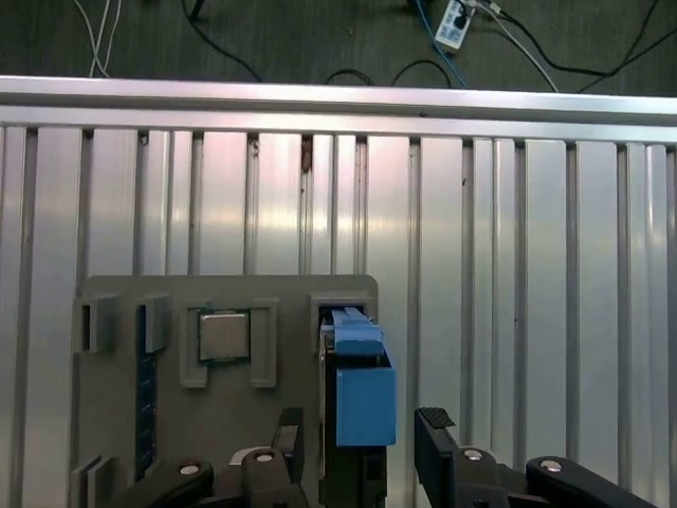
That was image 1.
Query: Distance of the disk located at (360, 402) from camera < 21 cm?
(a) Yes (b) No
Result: a
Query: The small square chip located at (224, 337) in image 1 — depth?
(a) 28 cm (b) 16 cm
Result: a
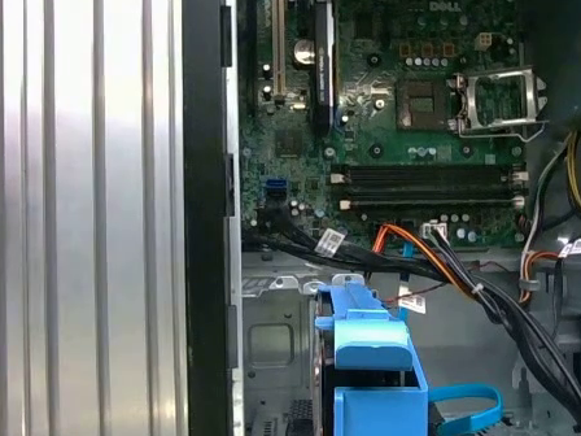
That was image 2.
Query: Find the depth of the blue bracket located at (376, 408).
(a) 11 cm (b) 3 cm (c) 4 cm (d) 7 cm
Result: a
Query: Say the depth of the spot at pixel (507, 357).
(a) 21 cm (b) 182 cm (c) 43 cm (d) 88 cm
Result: c
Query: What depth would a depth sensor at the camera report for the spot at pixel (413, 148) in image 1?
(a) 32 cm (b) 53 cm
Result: a
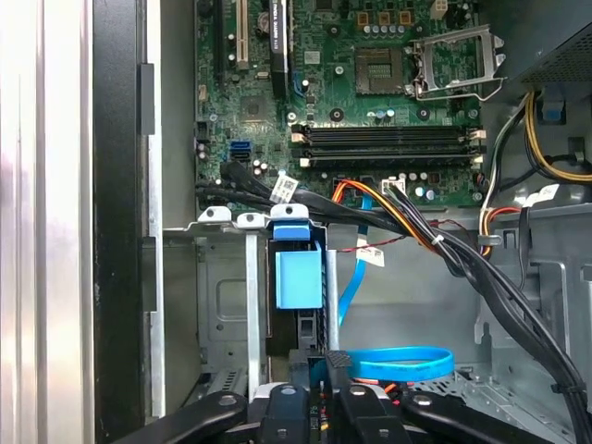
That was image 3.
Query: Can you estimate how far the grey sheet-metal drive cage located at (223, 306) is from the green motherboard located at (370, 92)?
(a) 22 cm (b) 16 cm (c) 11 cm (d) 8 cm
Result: a
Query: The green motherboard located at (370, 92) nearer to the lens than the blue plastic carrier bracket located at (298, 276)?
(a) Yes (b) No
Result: b
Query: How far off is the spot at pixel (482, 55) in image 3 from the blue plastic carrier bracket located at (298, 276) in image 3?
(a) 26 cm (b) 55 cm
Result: a
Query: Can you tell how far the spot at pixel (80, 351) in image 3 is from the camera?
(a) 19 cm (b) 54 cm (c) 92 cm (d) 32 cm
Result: d
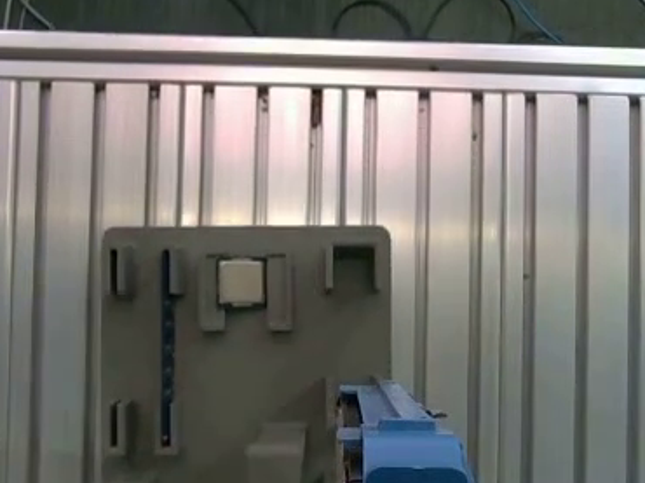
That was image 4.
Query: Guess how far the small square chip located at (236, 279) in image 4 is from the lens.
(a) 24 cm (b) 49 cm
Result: b
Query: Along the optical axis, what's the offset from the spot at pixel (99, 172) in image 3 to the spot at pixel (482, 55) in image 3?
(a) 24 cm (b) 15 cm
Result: b
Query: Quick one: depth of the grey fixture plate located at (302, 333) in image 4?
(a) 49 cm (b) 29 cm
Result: a
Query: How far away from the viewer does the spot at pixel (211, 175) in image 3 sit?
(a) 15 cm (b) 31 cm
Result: b
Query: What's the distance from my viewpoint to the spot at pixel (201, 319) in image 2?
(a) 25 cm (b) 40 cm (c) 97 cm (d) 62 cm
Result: a
